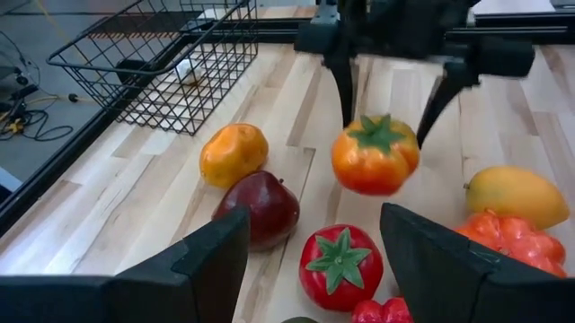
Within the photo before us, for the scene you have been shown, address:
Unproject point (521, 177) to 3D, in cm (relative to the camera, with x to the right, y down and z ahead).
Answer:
(20.6, 1.2, 25.6)

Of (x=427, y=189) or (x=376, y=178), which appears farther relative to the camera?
(x=427, y=189)

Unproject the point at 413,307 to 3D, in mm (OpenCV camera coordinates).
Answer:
(36, 41, 83)

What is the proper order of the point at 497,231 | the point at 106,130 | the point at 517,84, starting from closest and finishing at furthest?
the point at 497,231
the point at 517,84
the point at 106,130

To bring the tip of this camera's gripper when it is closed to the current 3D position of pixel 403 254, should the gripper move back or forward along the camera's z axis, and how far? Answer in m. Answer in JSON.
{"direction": "back", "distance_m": 0.022}

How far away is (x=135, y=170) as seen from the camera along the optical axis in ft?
1.340

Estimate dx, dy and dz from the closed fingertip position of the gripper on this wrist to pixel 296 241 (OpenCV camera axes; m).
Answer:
(-0.004, 0.063, 0.196)

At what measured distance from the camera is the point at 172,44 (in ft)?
2.026

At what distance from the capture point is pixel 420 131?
26.8 cm

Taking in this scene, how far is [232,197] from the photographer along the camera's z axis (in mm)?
269

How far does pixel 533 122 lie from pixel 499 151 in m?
0.074

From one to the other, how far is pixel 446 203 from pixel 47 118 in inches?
106.07

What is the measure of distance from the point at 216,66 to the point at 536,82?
1.733 feet

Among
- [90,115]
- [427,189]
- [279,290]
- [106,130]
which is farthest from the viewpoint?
[90,115]

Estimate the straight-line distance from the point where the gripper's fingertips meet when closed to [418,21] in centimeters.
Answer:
15.6

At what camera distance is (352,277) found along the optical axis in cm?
21.3

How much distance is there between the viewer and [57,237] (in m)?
0.350

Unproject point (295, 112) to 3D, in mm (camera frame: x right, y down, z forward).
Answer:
(8, -78, 444)

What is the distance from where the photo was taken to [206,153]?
32.8 cm

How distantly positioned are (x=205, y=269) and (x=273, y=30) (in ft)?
2.031

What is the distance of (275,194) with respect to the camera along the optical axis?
0.267 meters

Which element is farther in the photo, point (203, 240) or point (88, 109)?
point (88, 109)

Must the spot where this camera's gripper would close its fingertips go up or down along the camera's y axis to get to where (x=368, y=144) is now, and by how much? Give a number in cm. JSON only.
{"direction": "up", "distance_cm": 3.6}

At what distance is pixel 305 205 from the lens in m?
0.333

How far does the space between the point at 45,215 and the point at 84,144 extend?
0.124 metres

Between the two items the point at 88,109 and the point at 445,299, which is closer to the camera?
the point at 445,299

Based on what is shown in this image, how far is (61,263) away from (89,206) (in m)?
0.076
